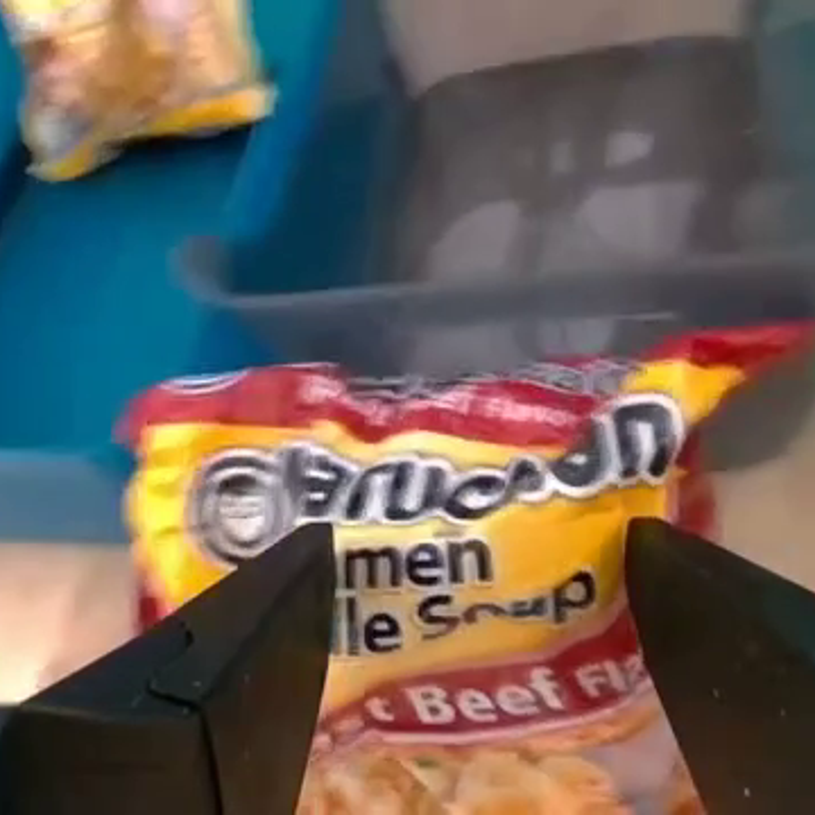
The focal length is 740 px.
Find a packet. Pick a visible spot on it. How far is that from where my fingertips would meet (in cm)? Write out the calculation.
Where the fingertips would meet: at (474, 543), depth ≈ 11.0 cm
Packet: at (141, 66), depth ≈ 29.2 cm
Ahead = object depth − fingertip depth = 29.2 − 11.0 = 18.2 cm
Right of the fingertips ≈ -11.6 cm
Down from the fingertips ≈ -15.9 cm
Distance = √(ahead² + right² + down²) = √(18.2² + (-11.6)² + (-15.9)²) = 26.8 cm
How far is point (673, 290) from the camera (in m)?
0.117
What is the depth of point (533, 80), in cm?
27.3
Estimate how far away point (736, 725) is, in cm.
7.6
